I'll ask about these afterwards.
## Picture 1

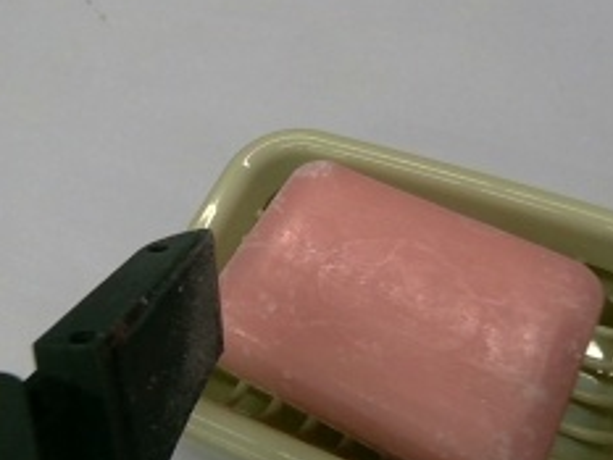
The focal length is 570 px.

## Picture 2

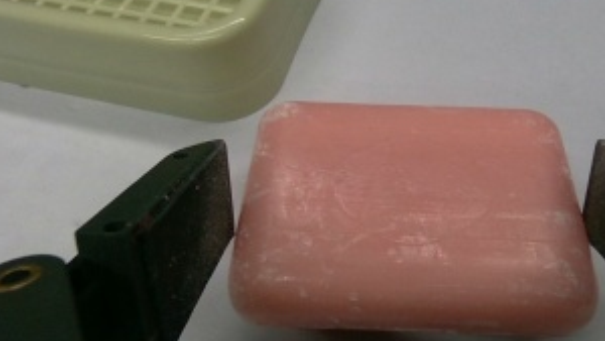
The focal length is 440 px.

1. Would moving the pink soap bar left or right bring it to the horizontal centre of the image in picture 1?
left
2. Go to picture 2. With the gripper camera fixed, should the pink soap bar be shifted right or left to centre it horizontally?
left
